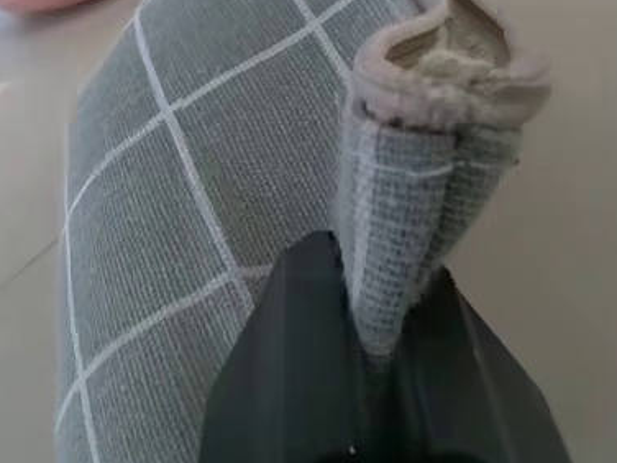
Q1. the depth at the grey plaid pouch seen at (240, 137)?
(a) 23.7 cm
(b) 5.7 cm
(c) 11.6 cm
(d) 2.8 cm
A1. c

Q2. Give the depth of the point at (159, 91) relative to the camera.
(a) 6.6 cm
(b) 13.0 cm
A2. b

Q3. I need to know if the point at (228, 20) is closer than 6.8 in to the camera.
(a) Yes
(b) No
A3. a

